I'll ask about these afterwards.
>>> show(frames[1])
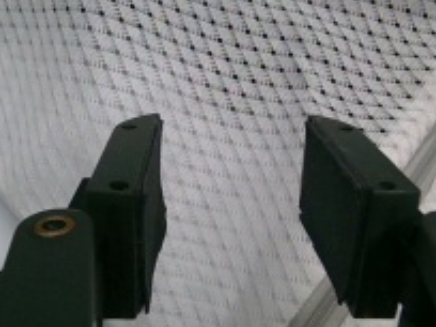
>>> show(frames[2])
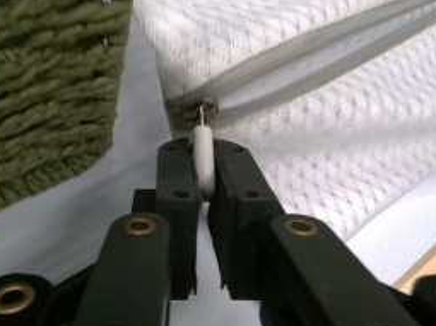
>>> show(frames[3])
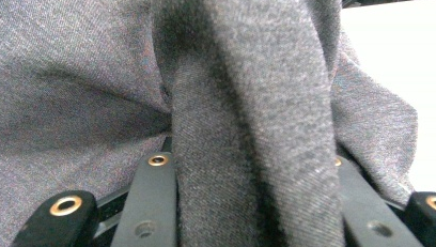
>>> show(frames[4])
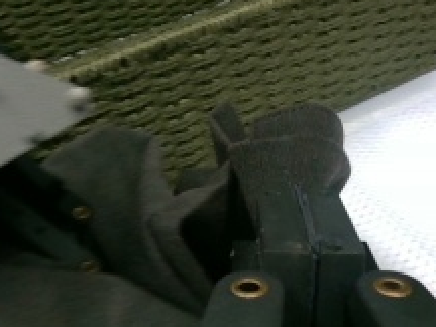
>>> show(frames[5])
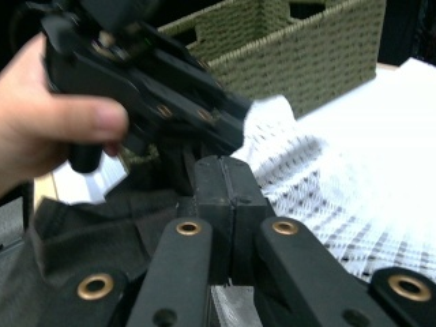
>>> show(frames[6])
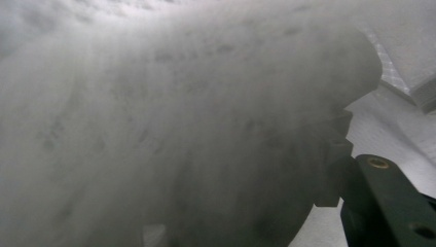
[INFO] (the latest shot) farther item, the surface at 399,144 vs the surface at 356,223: The surface at 399,144
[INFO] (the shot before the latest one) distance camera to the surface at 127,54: 15 centimetres
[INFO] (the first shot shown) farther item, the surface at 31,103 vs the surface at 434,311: The surface at 31,103
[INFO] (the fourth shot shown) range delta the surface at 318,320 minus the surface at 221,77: -23 centimetres
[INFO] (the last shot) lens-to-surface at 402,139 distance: 19 centimetres
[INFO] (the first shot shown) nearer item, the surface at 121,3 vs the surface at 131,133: The surface at 131,133
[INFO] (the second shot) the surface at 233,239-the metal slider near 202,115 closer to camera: The surface at 233,239
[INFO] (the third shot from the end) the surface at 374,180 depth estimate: 32 centimetres
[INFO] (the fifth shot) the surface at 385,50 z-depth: 147 centimetres
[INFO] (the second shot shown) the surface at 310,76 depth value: 15 centimetres
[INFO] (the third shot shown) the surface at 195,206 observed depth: 7 centimetres
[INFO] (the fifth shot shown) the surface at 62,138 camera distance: 15 centimetres
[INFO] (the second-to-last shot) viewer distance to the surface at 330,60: 39 centimetres
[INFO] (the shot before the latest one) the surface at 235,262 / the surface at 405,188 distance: 26 centimetres
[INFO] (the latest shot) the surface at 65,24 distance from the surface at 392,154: 30 centimetres
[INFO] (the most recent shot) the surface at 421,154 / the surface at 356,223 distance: 17 centimetres
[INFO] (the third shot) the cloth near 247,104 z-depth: 6 centimetres
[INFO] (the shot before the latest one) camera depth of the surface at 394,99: 40 centimetres
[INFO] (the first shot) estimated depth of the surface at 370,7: 19 centimetres
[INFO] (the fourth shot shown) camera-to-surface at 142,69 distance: 28 centimetres
